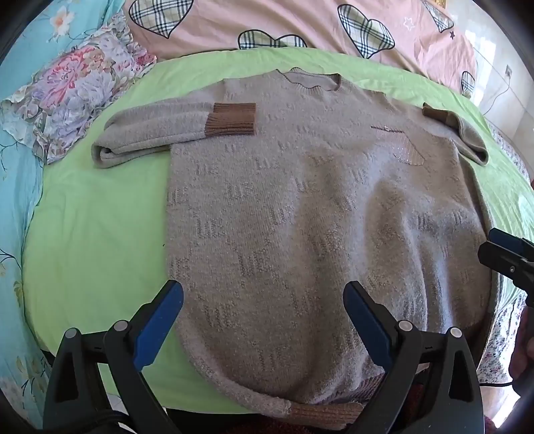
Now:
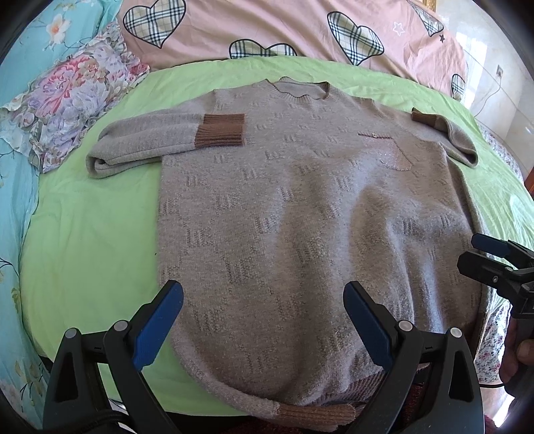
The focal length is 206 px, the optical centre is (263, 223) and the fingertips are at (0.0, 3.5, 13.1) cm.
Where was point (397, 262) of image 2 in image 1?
[413, 258]
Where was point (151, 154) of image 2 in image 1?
[159, 142]
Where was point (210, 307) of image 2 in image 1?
[221, 302]
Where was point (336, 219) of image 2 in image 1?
[353, 212]
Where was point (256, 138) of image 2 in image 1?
[268, 128]
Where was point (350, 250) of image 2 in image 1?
[366, 244]
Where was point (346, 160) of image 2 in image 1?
[361, 152]
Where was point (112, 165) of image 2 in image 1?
[119, 153]
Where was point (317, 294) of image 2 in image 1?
[334, 289]
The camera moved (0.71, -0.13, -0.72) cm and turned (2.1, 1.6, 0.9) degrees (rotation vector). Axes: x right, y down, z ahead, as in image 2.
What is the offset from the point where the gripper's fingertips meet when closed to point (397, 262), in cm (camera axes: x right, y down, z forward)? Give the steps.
Match in image 1: (413, 258)
Lens distortion: too large to triangulate
Depth by eye ≈ 14.7 cm
Right of the camera ≈ 11.6 cm
Down from the camera ≈ 3.4 cm
Offset = (right, down, depth) - fingertips = (11.6, 3.4, 14.7) - (0.0, 3.5, 13.1) = (11.6, -0.1, 1.6) cm
If I closed now, would that point be between the fingertips? no
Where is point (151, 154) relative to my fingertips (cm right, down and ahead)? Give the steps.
Match in image 1: (159, 142)
Lens distortion: too large to triangulate
Depth by eye ≈ 23.0 cm
Right of the camera ≈ -14.7 cm
Down from the camera ≈ -9.1 cm
Offset = (right, down, depth) - fingertips = (-14.7, -9.1, 23.0) - (0.0, 3.5, 13.1) = (-14.7, -12.6, 9.9) cm
If I closed now, would that point be between the fingertips? no
